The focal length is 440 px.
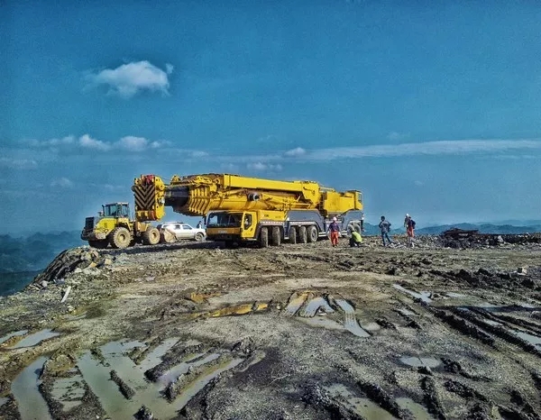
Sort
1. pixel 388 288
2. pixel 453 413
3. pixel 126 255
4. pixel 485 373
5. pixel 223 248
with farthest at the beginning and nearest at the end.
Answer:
1. pixel 223 248
2. pixel 126 255
3. pixel 388 288
4. pixel 485 373
5. pixel 453 413

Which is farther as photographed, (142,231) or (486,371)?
(142,231)

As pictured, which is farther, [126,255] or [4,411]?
[126,255]

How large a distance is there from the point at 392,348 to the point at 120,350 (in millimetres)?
3807

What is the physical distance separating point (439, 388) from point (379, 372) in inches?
28.3

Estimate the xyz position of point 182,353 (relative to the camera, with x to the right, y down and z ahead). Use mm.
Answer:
(-1188, 1943, 6000)

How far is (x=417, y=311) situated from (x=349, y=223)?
2347 cm

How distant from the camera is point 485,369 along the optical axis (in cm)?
518

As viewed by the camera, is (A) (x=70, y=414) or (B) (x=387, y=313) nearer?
(A) (x=70, y=414)

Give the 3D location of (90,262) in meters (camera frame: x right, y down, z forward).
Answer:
(-7.09, 2.08, 17.50)

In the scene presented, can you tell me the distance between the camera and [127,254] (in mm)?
19703

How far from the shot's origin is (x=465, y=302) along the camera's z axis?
9.12 m

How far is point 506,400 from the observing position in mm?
4312

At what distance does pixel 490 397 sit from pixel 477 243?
22.5 m

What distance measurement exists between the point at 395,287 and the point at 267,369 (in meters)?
6.64

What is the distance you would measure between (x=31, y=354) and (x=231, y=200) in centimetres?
1627

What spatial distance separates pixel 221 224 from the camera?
2211 centimetres

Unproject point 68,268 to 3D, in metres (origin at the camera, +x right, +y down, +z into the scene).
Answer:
(-8.68, 2.50, 19.12)

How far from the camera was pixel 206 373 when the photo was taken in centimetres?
526

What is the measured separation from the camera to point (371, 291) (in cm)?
1064

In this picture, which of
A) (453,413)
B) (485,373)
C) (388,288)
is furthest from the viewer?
(388,288)

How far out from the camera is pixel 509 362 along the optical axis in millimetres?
5398

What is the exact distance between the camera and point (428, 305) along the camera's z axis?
347 inches
